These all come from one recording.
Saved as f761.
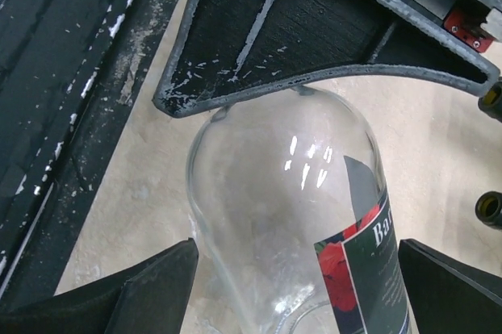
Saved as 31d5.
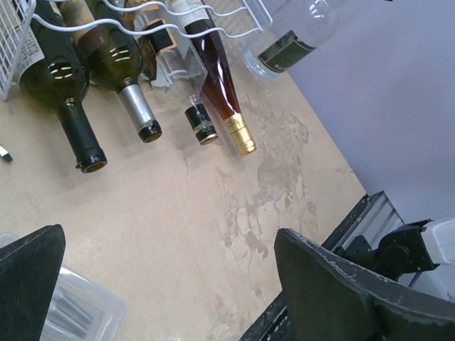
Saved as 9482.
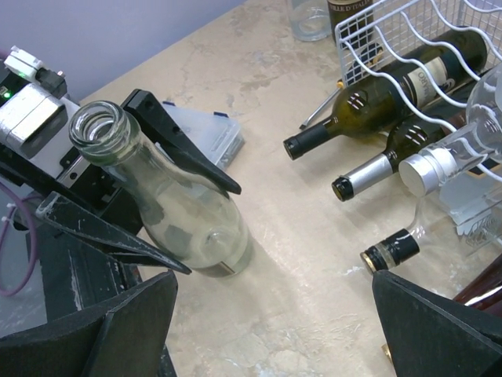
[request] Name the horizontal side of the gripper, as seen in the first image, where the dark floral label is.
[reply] right
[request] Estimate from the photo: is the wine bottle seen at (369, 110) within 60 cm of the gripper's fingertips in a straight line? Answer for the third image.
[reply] Yep
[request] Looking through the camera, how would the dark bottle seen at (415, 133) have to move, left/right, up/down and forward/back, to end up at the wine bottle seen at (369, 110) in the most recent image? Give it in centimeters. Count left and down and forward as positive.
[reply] [+4.3, -3.8, +4.1]
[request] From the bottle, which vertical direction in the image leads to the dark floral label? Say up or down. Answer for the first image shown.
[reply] down
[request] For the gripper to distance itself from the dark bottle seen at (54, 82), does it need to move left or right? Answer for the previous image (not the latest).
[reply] right
